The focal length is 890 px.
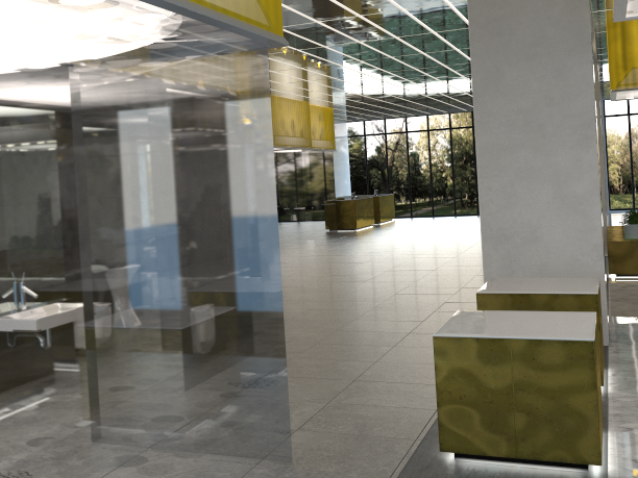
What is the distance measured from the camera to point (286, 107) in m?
35.5

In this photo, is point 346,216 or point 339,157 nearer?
point 346,216

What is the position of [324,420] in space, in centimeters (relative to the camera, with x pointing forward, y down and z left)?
(997, 195, -1)

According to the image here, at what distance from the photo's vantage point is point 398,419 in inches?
394

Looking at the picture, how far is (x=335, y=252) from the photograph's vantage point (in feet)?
105

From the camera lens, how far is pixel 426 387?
11.4 m

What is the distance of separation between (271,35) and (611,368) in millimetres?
6959

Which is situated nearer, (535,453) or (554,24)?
(535,453)

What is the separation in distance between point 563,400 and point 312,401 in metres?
3.38

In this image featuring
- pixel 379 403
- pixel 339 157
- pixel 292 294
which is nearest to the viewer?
pixel 379 403

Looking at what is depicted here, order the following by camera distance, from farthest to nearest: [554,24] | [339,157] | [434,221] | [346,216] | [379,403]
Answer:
1. [339,157]
2. [434,221]
3. [346,216]
4. [554,24]
5. [379,403]

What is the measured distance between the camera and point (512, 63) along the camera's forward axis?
14.0 metres

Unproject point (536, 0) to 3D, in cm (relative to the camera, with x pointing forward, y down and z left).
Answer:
(1382, -349, -308)

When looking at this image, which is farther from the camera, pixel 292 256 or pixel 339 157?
pixel 339 157

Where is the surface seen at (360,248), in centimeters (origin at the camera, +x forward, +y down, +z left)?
(3332, 31, -135)

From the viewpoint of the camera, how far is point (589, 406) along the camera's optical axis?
26.8 ft

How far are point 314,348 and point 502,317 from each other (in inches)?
205

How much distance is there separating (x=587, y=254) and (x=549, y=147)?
5.31ft

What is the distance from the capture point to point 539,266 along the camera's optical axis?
46.3 feet

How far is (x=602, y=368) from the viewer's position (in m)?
11.0

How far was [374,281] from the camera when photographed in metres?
22.8

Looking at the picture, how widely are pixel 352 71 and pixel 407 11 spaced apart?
31.2 feet

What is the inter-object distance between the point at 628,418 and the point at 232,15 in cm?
595
